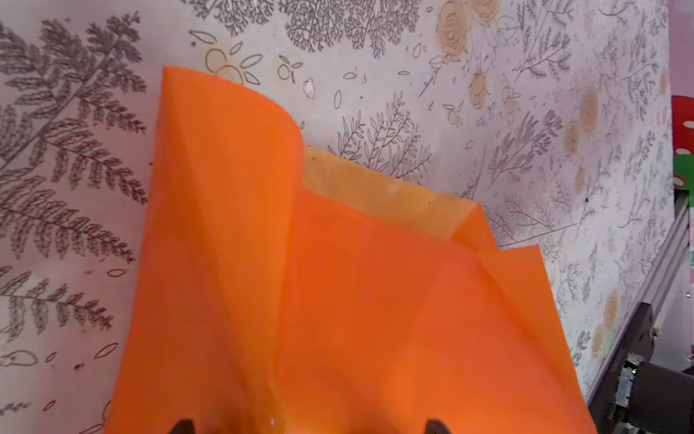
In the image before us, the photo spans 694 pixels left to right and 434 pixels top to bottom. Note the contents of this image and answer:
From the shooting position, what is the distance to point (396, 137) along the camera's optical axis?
21.8 cm

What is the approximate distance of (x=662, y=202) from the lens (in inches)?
22.84

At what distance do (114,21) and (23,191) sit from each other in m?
0.053

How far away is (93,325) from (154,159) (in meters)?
0.051

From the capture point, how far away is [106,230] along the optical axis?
130 mm

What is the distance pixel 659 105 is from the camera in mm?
529

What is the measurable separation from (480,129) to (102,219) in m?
0.216

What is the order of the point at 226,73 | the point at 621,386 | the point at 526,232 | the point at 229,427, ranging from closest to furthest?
the point at 229,427
the point at 226,73
the point at 526,232
the point at 621,386

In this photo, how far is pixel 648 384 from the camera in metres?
0.469

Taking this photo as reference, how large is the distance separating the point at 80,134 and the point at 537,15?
0.978 feet

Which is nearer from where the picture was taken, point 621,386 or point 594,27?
point 594,27

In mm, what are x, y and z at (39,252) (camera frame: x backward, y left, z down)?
(-119, 87, 9)

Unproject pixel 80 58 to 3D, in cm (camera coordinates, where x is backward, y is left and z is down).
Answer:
(-11.9, 7.7, -4.3)

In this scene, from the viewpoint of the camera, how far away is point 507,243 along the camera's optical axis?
310mm

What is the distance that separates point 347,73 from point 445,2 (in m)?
0.082

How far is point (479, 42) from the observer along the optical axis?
10.23 inches

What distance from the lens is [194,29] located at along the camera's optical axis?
0.141m

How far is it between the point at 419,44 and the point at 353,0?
49 millimetres

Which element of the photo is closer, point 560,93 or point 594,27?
point 560,93

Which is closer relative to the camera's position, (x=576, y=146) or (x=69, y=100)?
(x=69, y=100)

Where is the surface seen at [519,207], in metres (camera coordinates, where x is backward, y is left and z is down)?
(-0.317, -0.118, -0.006)

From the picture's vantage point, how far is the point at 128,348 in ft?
0.436

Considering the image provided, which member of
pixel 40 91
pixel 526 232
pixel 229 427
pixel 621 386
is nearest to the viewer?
pixel 229 427
